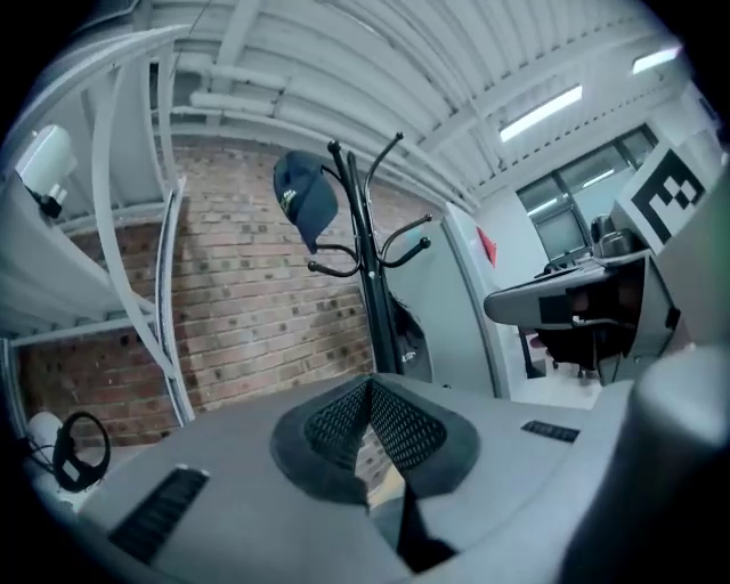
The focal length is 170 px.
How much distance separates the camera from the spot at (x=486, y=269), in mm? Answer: 496
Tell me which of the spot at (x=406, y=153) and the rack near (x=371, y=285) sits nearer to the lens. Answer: rack near (x=371, y=285)
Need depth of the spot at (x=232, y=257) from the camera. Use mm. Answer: 587
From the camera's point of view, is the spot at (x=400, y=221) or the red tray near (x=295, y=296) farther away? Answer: red tray not visible
